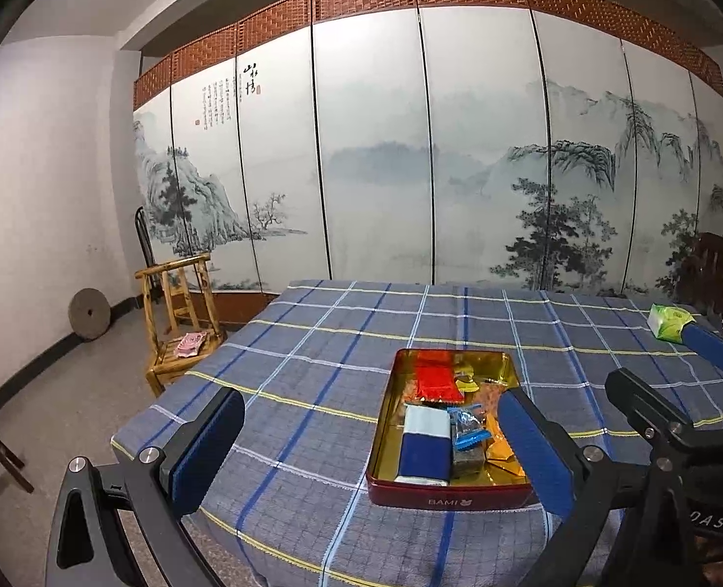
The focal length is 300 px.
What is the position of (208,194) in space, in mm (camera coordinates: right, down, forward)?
(-899, -584, 1546)

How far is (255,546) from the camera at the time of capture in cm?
21.2

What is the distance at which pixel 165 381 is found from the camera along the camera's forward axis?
3.570 feet

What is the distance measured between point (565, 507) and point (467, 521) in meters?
0.255

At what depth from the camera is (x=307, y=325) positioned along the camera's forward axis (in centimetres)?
65.0

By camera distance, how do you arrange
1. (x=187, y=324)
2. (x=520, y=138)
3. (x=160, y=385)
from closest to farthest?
(x=520, y=138)
(x=160, y=385)
(x=187, y=324)

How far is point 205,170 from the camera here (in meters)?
1.482

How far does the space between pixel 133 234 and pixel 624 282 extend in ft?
12.651

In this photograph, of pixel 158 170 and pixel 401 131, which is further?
pixel 158 170

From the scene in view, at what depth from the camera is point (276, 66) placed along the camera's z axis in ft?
3.745

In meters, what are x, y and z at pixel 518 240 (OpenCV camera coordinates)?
(0.655, -0.227, 1.134)

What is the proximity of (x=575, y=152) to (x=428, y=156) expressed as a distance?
63.7 cm

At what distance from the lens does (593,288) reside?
3.612 feet

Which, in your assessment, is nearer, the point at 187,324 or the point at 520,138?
the point at 520,138

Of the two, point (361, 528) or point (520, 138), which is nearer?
point (361, 528)

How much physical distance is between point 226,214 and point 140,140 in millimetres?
986

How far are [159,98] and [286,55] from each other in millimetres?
974

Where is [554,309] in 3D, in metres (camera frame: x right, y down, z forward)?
(0.466, 0.035, 0.623)

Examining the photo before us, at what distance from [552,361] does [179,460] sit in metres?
0.550

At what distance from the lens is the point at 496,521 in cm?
21.9

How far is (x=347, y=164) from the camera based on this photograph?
1.245m

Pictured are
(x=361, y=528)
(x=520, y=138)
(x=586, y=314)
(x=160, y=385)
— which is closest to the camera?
(x=361, y=528)

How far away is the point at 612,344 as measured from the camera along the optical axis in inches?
17.98
